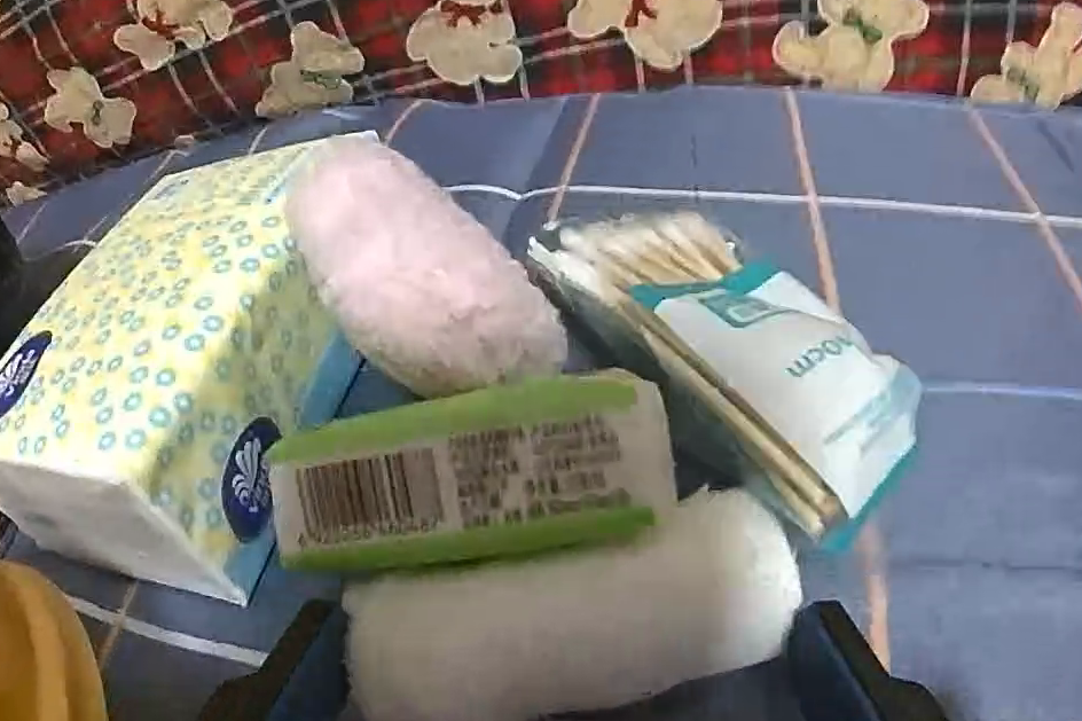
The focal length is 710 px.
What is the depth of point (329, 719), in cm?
10.1
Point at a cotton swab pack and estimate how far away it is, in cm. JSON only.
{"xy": [676, 289], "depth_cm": 14.3}
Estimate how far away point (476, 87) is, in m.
0.33
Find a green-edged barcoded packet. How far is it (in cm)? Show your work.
Location: (470, 484)
Edge pixels: (458, 395), (485, 564)
Size in the image = √((485 - 458)² + (564 - 395)²) = 171 px
Physical size ≈ 2.7 cm
Depth = focal length · physical size / size in the image = 710 · 2.7 / 171 = 11.2 cm
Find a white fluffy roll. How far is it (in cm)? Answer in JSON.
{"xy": [573, 633], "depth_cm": 11.0}
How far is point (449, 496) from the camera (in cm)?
10.9
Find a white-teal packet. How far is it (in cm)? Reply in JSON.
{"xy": [802, 369], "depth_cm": 11.7}
